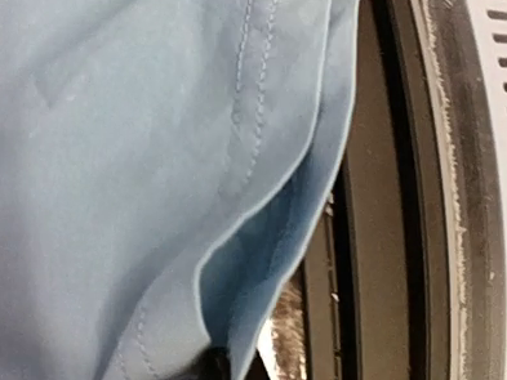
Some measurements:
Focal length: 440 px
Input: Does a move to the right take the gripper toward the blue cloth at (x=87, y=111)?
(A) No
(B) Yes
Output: A
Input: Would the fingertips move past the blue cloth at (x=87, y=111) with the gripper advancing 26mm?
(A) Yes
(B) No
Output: B
